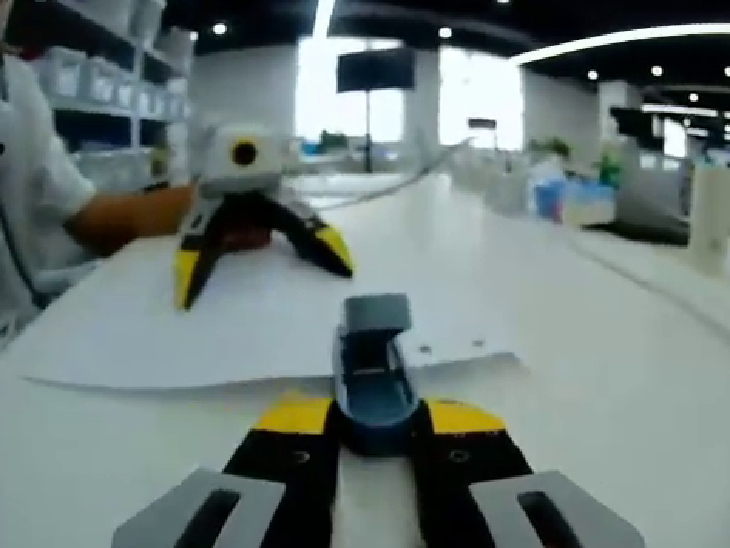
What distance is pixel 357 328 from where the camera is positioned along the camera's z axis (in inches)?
4.19

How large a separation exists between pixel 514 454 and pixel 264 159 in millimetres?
281

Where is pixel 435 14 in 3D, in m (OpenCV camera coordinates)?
(0.892, -3.261, 3.122)

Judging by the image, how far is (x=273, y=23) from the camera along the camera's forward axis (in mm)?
3544

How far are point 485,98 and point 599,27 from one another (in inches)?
86.14

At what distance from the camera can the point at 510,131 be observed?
173.95 inches

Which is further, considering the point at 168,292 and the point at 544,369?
the point at 168,292

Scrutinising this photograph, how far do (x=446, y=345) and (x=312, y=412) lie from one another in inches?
3.72

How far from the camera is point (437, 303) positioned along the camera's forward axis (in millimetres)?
213

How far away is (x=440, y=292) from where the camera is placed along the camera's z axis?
22.9 centimetres

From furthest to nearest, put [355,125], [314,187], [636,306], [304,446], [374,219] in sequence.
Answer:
1. [355,125]
2. [314,187]
3. [374,219]
4. [636,306]
5. [304,446]

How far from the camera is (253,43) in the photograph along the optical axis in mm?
3628

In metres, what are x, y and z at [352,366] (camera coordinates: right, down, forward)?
(-0.005, 0.035, 0.119)

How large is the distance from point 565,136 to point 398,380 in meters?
5.96

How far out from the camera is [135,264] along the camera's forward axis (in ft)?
0.92

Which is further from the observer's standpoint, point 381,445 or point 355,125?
point 355,125

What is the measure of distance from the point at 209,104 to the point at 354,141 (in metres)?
2.39

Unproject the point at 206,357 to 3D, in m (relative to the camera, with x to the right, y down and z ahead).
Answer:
(-0.083, 0.045, 0.155)

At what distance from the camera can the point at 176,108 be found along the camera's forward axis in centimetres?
259.1

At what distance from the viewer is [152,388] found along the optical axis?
12.7cm

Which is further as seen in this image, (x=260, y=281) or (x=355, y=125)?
(x=355, y=125)

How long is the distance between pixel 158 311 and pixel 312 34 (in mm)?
4894

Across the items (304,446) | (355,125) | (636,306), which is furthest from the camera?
(355,125)
